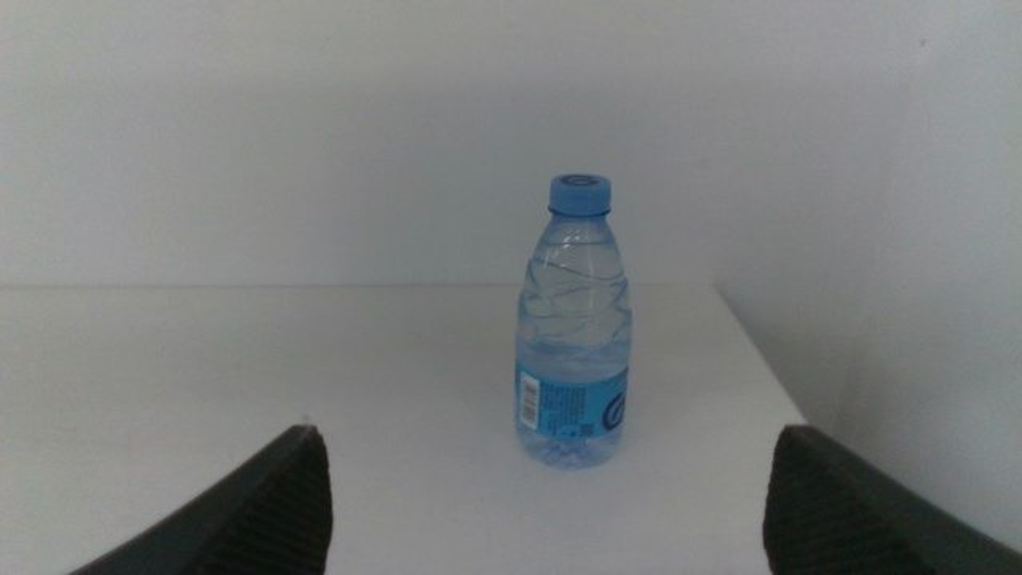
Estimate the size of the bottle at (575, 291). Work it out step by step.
True size: about 17.0 cm
Endpoints: (567, 467), (581, 174)
Apparent size = sqrt((581 - 567)^2 + (467 - 174)^2) = 293 px
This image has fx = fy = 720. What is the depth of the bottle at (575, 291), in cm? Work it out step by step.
Distance from the camera = focal length * true size / apparent size = 720 * 17.0 / 293 = 41.8 cm
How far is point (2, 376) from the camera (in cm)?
49.6
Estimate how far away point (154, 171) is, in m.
0.60
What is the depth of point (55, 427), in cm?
44.6
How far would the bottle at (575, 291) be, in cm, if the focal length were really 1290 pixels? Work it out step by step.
Distance from the camera = focal length * true size / apparent size = 1290 * 17.0 / 293 = 74.8 cm
